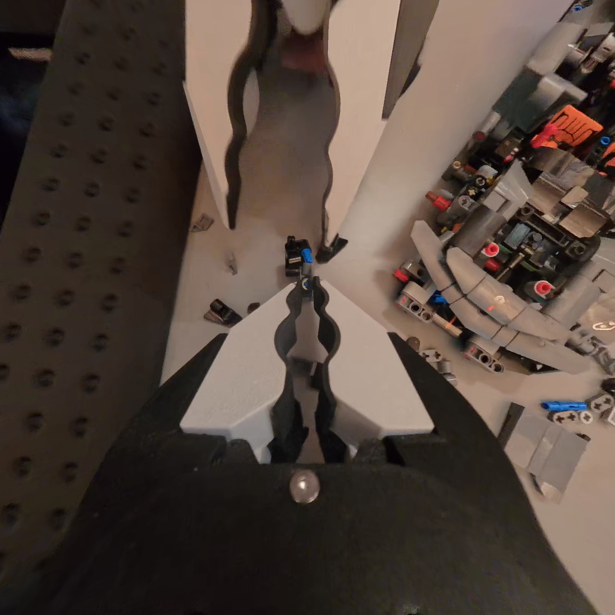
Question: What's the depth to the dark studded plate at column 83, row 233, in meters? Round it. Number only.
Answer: 0.15

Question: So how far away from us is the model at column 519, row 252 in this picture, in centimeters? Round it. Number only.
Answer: 14

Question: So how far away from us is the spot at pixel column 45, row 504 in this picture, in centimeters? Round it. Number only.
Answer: 13

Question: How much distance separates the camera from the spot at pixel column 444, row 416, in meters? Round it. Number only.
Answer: 0.07

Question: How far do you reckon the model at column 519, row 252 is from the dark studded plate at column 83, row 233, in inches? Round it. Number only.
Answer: 10

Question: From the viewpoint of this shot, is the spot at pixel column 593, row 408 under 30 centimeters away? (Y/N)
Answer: Y.

